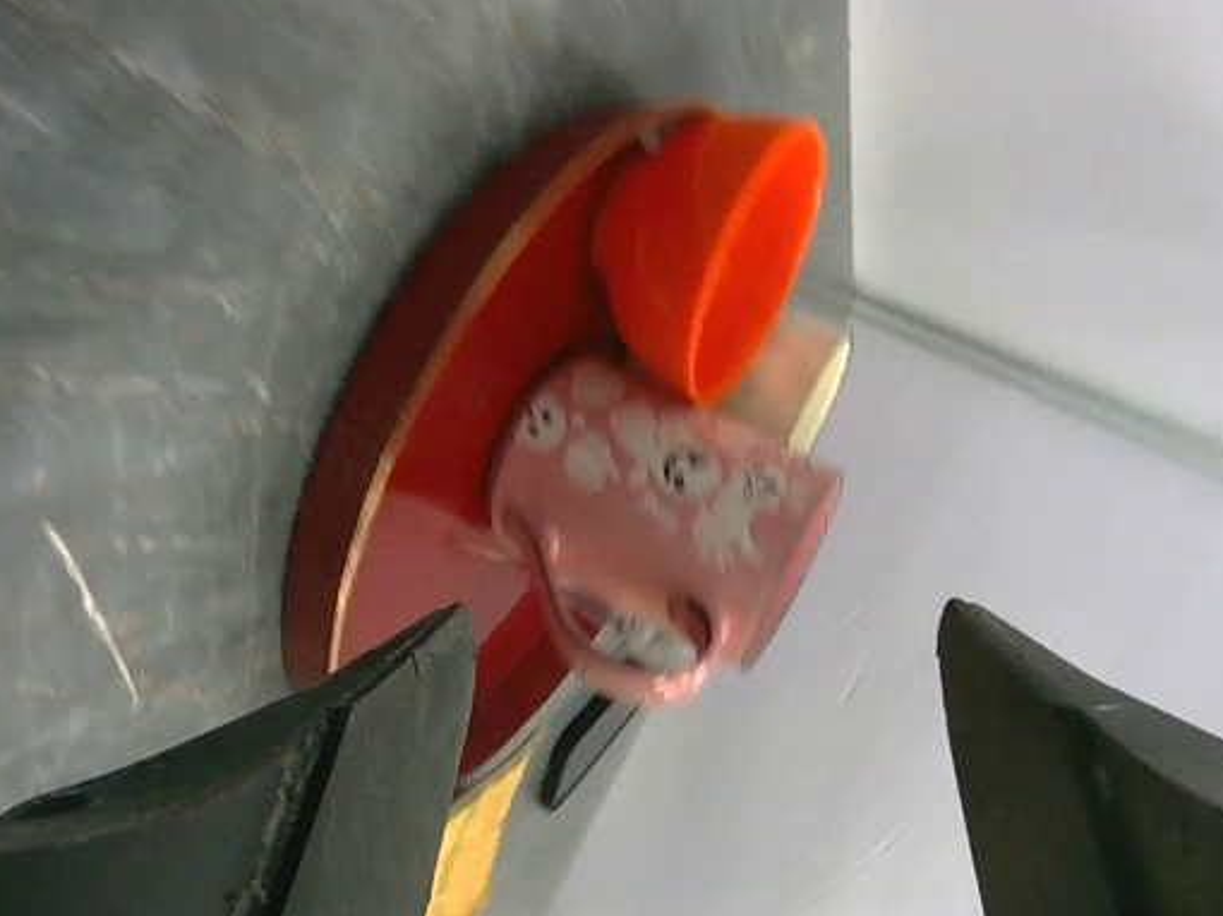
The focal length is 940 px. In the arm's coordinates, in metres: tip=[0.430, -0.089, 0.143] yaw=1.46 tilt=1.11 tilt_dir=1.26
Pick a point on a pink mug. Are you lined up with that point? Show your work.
Pink mug: at (646, 507)
Spot straight below the gripper: (82, 322)
Error right in the image ≈ 0.084 m
Error up in the image ≈ -0.155 m
Image right, in the arm's axes = (cos(yaw), sin(yaw)) = (cos(1.46), sin(1.46)) = (0.111, 0.994)
Image up, in the arm's axes = (-sin(yaw), cos(yaw)) = (-0.994, 0.111)
Move = error right × image right + error up × image up = 0.084 × (0.111, 0.994) + (-0.155) × (-0.994, 0.111) = (0.163, 0.066) m
Target = tip + move = (0.430, -0.089) + (0.163, 0.066) = (0.593, -0.023) m
Distance to move = √(0.163² + 0.066²) = 0.176 m
Lined up (within 0.02 m)? 0.176 ≥ 0.02, so no
